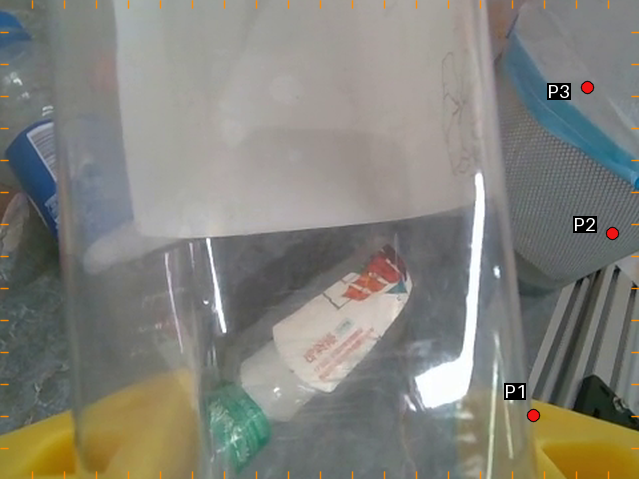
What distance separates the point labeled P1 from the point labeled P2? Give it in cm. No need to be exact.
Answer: 40
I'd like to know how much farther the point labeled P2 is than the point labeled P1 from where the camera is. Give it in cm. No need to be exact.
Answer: 35
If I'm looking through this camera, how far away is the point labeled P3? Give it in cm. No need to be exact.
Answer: 37
